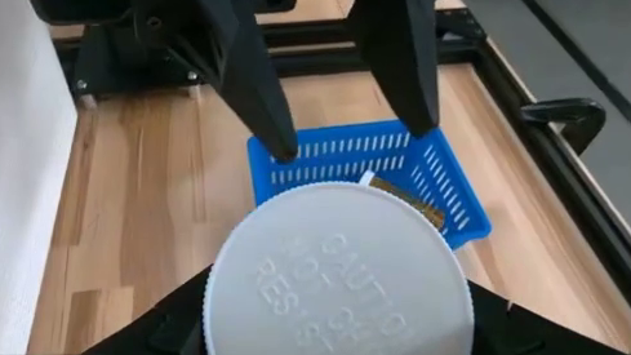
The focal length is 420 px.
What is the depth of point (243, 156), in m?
0.385
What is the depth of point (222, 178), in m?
0.370
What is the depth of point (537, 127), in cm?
39.8
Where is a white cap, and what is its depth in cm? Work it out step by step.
Pixel: (338, 306)
Opposite edges: (204, 305), (470, 305)
Size in the image = 470 - 204 = 266 px
Actual size ≈ 4.4 cm
Depth = focal length · actual size / size in the image = 420 · 4.4 / 266 = 6.9 cm
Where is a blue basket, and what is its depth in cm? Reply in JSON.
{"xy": [345, 150], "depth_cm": 34.8}
